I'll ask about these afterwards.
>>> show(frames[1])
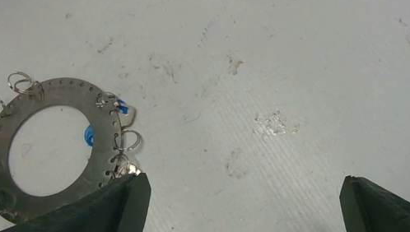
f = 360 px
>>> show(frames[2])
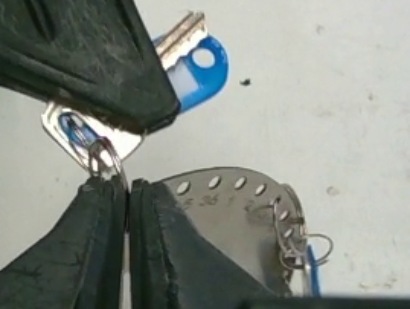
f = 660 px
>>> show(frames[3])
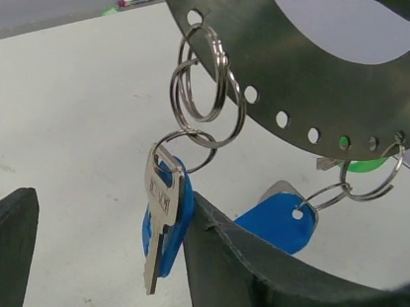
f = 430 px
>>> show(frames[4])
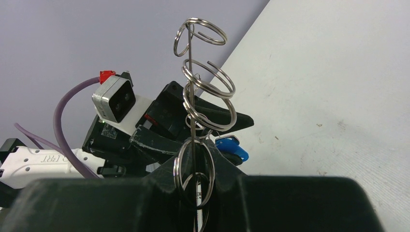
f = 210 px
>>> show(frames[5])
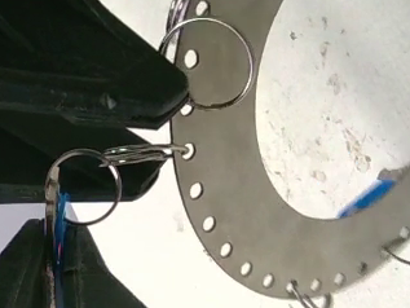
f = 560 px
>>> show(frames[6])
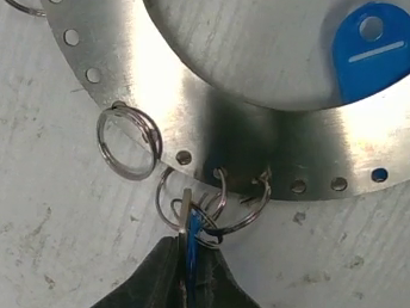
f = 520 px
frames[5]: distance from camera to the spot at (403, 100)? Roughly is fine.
265 mm
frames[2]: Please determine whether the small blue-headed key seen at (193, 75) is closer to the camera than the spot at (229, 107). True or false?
True
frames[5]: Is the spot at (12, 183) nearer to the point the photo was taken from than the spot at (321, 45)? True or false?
True
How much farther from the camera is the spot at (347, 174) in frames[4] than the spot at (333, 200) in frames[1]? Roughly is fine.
70 mm
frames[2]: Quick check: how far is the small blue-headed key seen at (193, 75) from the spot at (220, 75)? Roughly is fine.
7 mm
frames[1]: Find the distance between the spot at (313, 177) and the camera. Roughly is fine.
274 mm
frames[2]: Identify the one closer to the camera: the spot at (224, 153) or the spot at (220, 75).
The spot at (220, 75)
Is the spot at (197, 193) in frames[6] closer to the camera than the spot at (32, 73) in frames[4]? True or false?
True
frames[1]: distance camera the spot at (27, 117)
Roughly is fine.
362 mm
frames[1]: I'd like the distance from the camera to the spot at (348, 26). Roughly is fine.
311 mm
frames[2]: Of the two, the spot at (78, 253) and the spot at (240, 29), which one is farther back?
The spot at (240, 29)
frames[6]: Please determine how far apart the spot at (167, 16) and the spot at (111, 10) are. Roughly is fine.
16 mm
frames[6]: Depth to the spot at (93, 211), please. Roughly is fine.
164 mm
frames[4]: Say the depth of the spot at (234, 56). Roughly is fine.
738 mm
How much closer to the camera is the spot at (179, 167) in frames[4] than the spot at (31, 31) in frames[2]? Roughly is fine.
75 mm
